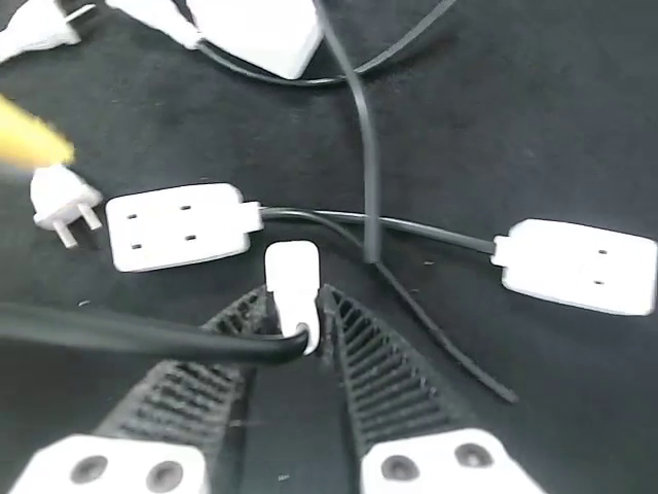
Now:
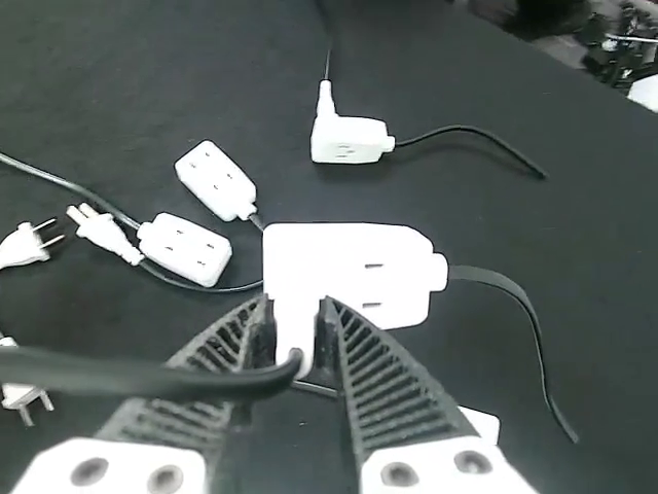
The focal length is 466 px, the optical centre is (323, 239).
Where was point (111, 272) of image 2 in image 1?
[162, 60]
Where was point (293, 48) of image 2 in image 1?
out of view
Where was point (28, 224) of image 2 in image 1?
out of view
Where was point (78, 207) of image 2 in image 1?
out of view
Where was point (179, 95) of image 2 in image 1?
out of view
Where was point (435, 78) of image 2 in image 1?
out of view
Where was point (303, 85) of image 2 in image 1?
out of view
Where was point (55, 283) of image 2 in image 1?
[91, 74]
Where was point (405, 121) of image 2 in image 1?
out of view
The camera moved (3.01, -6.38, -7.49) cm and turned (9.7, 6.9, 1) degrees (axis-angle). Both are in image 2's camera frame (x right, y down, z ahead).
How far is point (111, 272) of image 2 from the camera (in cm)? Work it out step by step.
Same point in image 1: (162, 60)
Lens distortion: small
Without the rotation = (162, 60) rotated by (-9.7, -6.9, -1) degrees = (103, 143)
Parallax in y = 143 - 272 = -129 px
Pixels from centre = 143 - 239 = -96 px
Depth = (focal length × move down - pixels from centre × move ahead) / parallax = (466 × (-6.38) - (-96) × (-7.49)) / (-129) = (-2973.08 - 719.04) / (-129) = -3692.12 / (-129) = 28.6 cm
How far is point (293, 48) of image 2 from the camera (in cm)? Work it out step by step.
Same point in image 1: out of view, so can't triangulate
Depth by eye ≈ 35.4 cm
